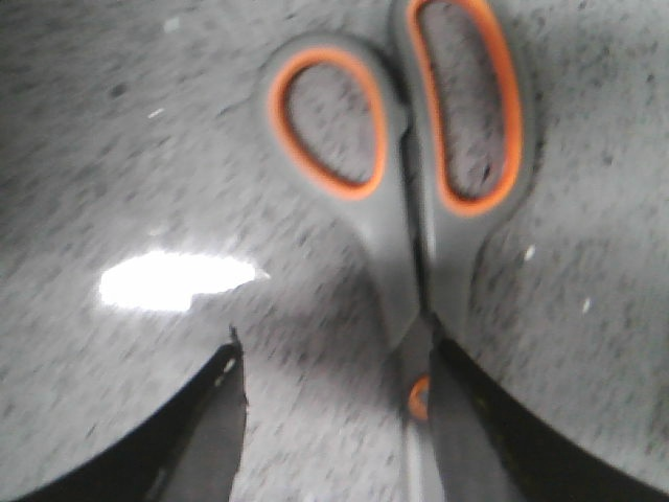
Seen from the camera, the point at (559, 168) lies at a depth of 15.7cm.
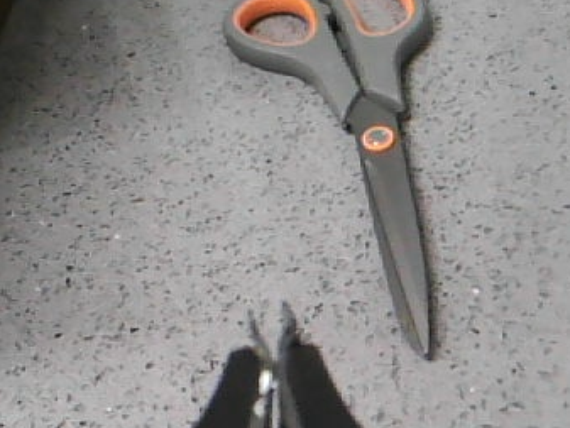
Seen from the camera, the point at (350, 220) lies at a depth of 26.5cm.
